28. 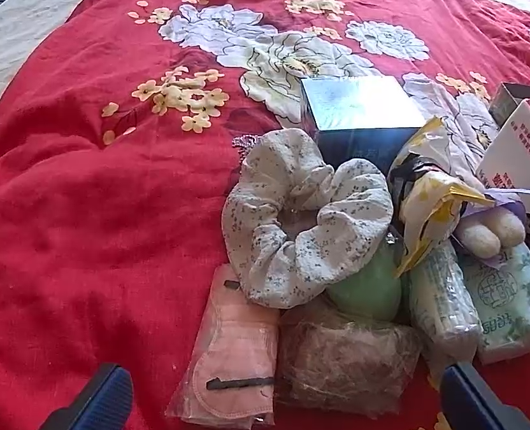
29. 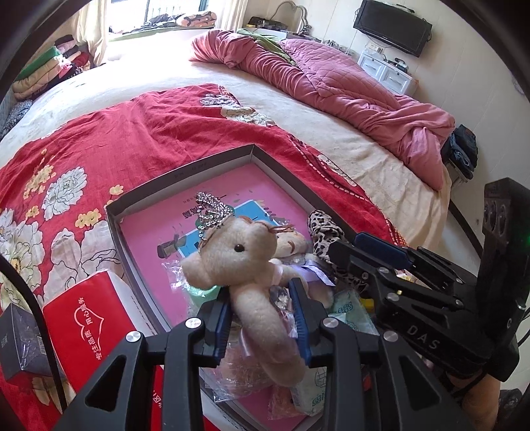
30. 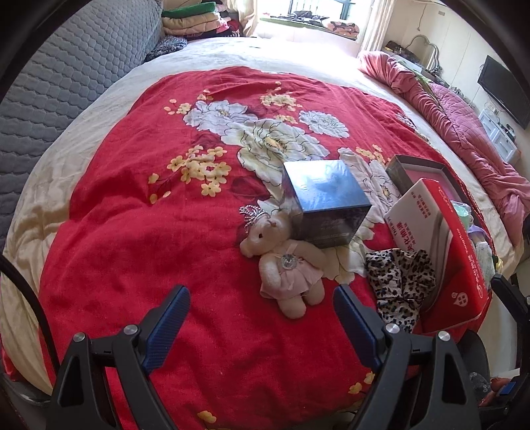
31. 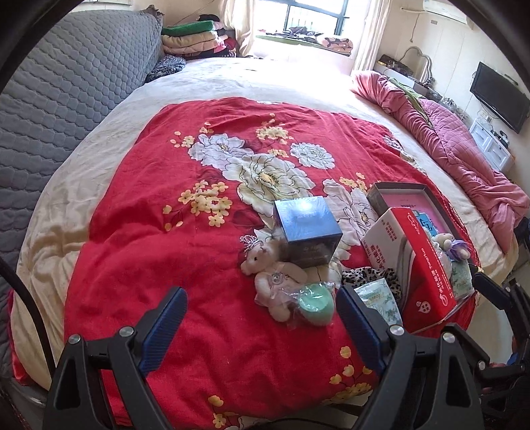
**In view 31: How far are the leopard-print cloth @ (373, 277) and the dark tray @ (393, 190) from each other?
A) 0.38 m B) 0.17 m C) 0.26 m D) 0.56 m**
C

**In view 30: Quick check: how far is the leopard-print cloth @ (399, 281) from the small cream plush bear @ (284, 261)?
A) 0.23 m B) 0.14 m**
B

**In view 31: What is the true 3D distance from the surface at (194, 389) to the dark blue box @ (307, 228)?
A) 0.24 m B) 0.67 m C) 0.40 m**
A

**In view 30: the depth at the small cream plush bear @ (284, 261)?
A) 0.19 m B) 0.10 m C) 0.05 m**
A

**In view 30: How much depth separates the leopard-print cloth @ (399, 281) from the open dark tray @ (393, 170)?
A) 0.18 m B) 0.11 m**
B

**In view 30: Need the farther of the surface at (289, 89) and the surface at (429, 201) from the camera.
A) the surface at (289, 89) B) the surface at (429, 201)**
A

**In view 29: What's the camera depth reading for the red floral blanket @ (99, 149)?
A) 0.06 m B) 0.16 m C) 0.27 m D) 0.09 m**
C

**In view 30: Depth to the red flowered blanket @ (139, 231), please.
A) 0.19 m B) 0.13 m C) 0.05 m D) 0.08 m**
A

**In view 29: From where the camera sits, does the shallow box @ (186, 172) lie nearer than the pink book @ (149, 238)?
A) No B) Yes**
A

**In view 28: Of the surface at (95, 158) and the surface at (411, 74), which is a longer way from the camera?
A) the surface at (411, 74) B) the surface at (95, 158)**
A

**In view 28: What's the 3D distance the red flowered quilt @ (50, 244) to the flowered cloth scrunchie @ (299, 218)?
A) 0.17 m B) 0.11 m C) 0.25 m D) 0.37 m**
A

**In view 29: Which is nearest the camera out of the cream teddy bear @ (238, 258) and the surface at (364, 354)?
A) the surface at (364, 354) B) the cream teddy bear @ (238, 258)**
A

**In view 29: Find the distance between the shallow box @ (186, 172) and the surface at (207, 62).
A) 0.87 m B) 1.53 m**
A

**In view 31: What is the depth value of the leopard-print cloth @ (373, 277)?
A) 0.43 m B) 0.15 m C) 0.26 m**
C

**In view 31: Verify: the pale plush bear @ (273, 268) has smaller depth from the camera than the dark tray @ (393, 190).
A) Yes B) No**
A

